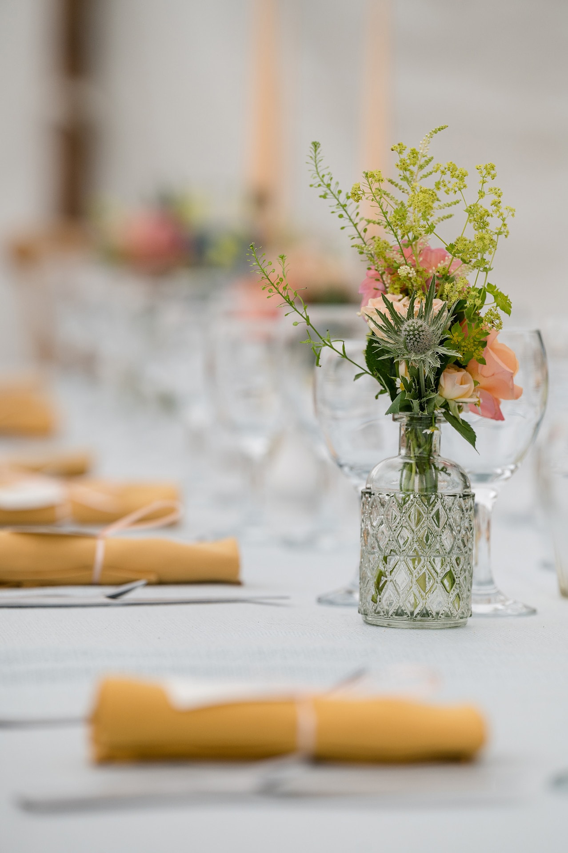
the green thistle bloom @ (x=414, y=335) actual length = 5.6 cm
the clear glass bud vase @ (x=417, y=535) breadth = 6.3 cm
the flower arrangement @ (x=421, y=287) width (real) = 12.6 cm
